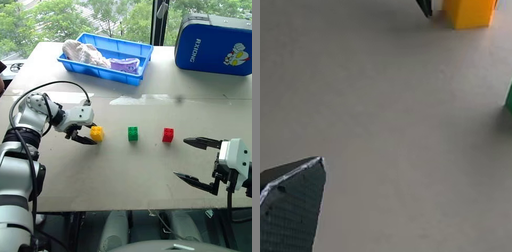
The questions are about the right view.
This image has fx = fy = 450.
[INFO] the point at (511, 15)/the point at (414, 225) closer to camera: The point at (414, 225)
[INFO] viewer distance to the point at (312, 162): 10 centimeters
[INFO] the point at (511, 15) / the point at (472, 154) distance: 16 centimeters
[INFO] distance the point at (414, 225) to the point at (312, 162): 14 centimeters
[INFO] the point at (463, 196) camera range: 23 centimeters
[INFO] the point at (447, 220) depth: 22 centimeters
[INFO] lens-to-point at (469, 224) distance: 22 centimeters
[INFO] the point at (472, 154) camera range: 25 centimeters
